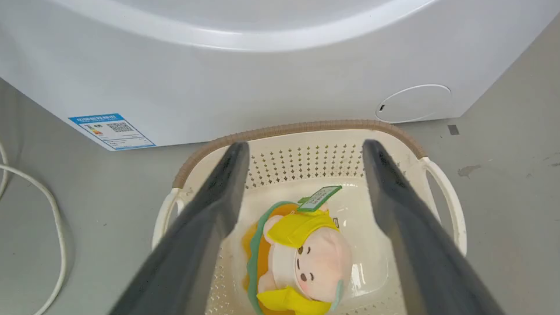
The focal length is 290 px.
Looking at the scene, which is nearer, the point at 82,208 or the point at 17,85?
the point at 17,85

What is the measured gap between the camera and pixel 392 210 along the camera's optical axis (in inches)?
2.85

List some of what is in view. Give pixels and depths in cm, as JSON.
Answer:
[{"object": "plush laundry", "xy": [308, 254], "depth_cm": 30.3}, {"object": "basket", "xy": [293, 129], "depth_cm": 35.1}]

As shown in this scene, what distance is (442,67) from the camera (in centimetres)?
33.4

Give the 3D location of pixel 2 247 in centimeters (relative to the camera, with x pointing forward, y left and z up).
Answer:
(50.2, 45.1, -14.6)

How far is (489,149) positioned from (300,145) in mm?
362

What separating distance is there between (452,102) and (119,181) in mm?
568

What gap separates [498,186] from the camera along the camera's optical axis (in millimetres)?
448

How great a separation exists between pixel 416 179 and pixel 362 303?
0.193 metres

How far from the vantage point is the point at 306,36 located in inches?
11.41

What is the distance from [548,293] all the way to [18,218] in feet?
2.790

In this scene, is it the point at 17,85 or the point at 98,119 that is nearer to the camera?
the point at 17,85

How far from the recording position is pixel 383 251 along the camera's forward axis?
0.423m

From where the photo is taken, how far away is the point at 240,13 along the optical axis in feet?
0.903

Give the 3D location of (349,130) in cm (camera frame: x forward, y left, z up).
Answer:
(35.2, -8.6, 3.3)

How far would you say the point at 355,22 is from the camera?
0.906 feet

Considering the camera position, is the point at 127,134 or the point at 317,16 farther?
the point at 127,134

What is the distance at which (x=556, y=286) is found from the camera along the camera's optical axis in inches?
15.18
